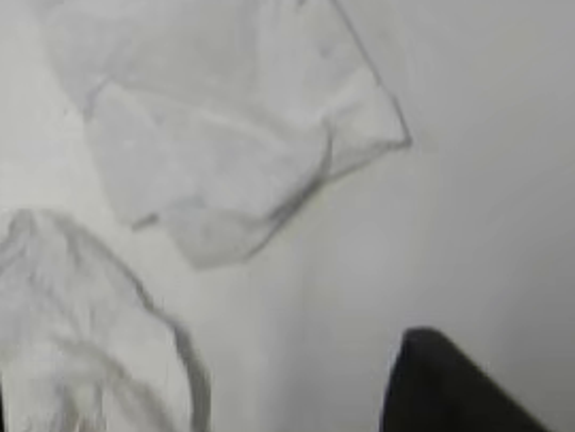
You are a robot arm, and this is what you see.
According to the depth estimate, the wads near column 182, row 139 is 25.7 centimetres from the camera.
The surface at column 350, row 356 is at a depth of 25.9 centimetres.
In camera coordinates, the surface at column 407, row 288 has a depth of 26.0 centimetres.
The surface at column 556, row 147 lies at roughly 26.2 centimetres from the camera.
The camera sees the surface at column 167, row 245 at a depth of 25.9 centimetres.
